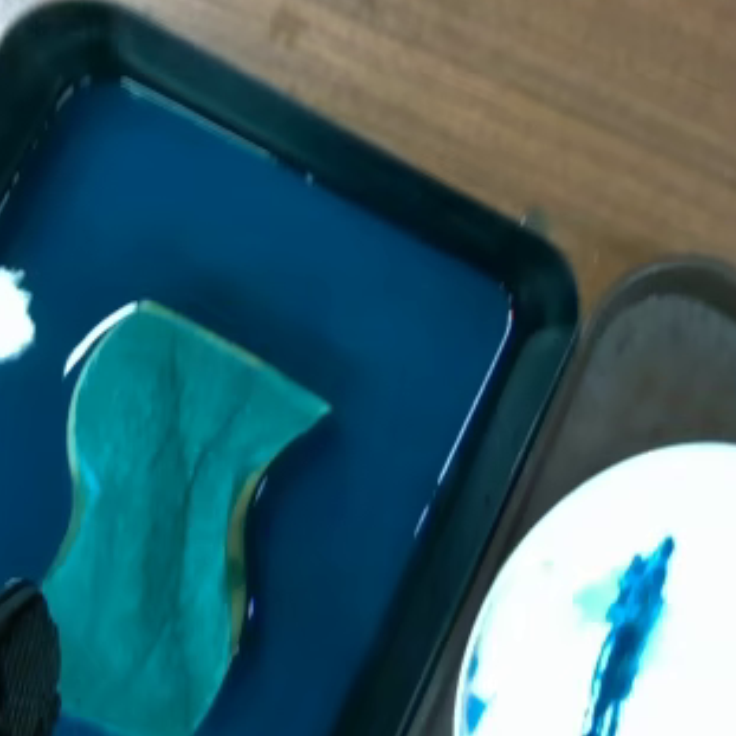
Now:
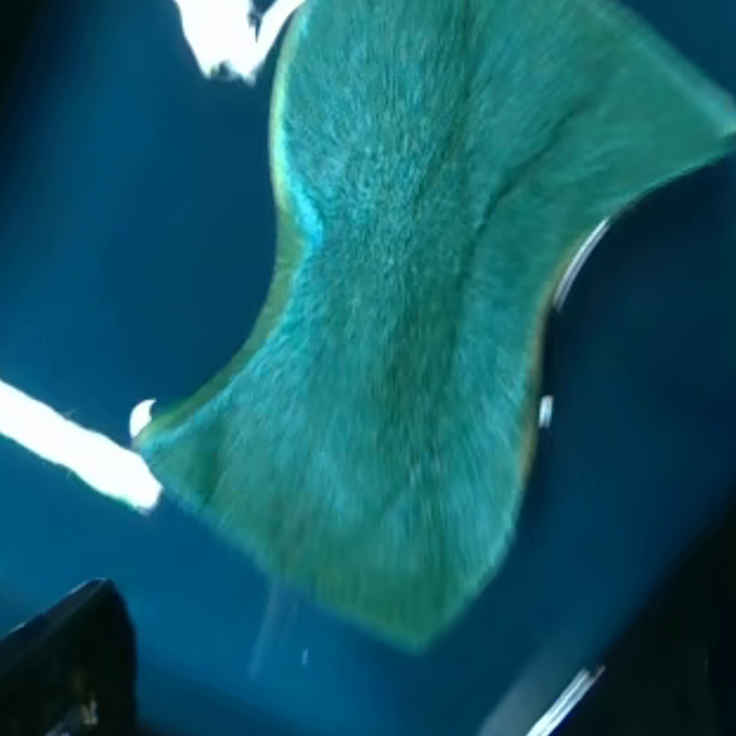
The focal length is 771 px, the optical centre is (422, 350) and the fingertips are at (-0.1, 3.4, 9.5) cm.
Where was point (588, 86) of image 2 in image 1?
[240, 398]
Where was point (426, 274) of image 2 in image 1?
[161, 506]
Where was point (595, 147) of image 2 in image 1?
[247, 428]
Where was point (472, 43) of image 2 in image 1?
[177, 383]
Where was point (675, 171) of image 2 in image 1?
[290, 436]
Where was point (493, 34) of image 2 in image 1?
[188, 377]
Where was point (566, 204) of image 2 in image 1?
[235, 459]
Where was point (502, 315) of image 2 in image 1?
[208, 525]
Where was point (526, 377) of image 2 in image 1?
[225, 561]
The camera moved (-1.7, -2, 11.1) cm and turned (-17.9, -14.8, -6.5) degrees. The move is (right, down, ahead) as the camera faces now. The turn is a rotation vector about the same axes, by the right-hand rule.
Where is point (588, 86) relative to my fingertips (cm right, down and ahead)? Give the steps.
In image 1: (240, 398)
Lens distortion: small
With the camera's turn undone = (240, 398) rotated by (17.9, 14.8, 6.5) degrees = (451, 144)
Disparity in x = 451 - 588 = -137 px
Pixels from centre = 451 - 422 = 29 px
Depth = (focal length × move right - pixels from centre × move ahead) / disparity = (771 × (-1.7) - 29 × 11.1) / (-137) = (-1310.7 - 321.9) / (-137) = -1632.6 / (-137) = 11.9 cm
Right of the camera = (x - centre x) × depth / focal length = (588 - 422) × 11.9 / 771 = 2.6 cm
Down from the camera = (y - centre y) × depth / focal length = (86 - 350) × 11.9 / 771 = -4.1 cm
Offset = (right, down, depth) - fingertips = (2.6, -4.1, 11.9) - (-0.1, 3.4, 9.5) = (2.7, -7.5, 2.4) cm
Would the fingertips close on that exact spot? no
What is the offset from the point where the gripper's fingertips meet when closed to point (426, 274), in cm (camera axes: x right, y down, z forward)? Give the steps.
In image 1: (161, 506)
Lens distortion: small
With the camera's turn undone = (161, 506) rotated by (17.9, 14.8, 6.5) degrees = (370, 242)
Disparity in x = 370 - 426 = -56 px
Pixels from centre = 370 - 422 = -52 px
Depth = (focal length × move right - pixels from centre × move ahead) / disparity = (771 × (-1.7) - (-52) × 11.1) / (-56) = (-1310.7 - (-577.2)) / (-56) = -733.5 / (-56) = 13.1 cm
Right of the camera = (x - centre x) × depth / focal length = (426 - 422) × 13.1 / 771 = 0.1 cm
Down from the camera = (y - centre y) × depth / focal length = (274 - 350) × 13.1 / 771 = -1.3 cm
Offset = (right, down, depth) - fingertips = (0.1, -1.3, 13.1) - (-0.1, 3.4, 9.5) = (0.2, -4.7, 3.6) cm
Would the fingertips close on that exact spot? no
